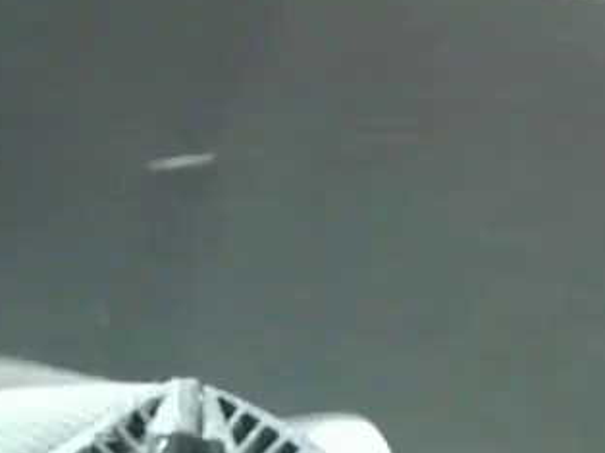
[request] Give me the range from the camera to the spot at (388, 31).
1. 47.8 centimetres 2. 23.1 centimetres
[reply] 1
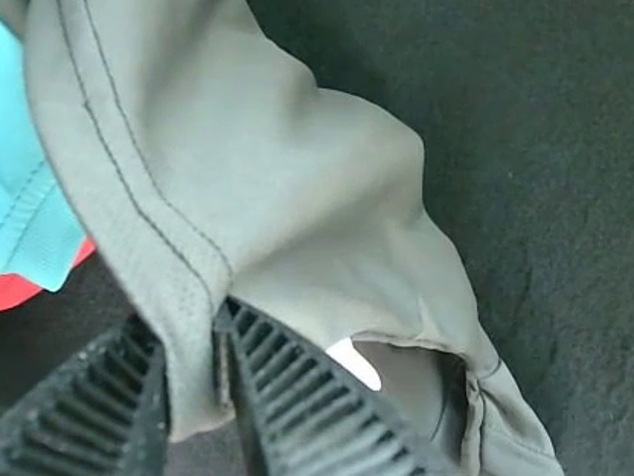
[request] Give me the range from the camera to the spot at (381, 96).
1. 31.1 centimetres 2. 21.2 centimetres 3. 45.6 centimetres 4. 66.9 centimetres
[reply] 1
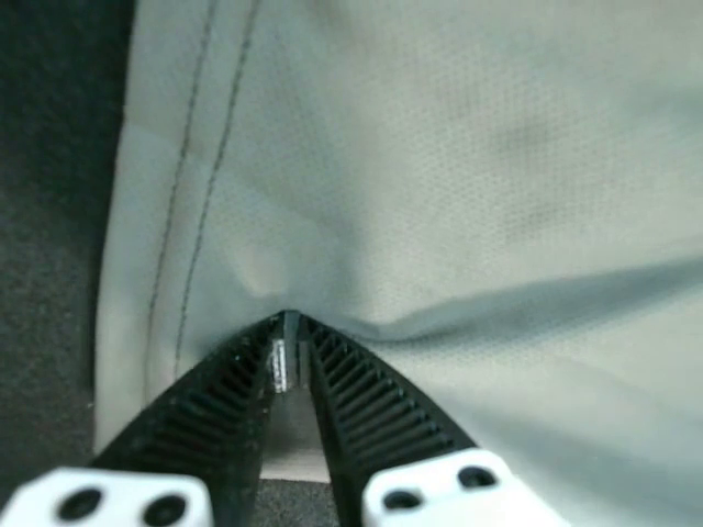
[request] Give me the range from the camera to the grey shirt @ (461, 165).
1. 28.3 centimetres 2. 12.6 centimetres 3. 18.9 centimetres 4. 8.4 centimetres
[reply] 2
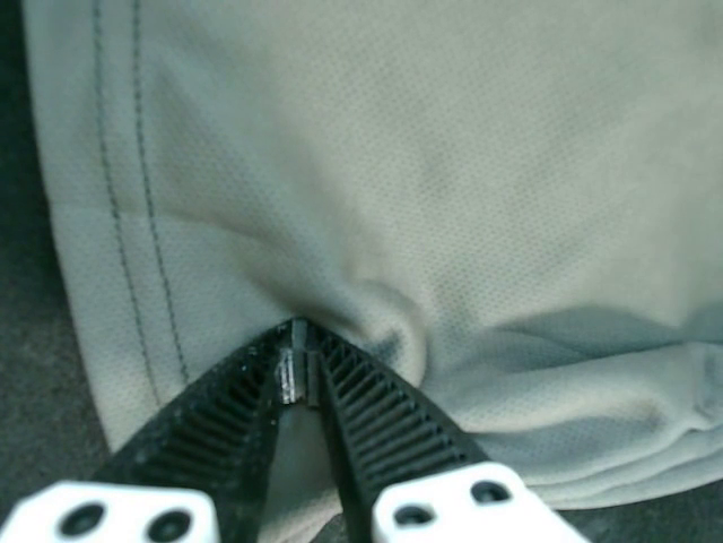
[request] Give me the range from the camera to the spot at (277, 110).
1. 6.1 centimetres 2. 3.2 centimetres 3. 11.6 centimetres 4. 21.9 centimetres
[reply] 3
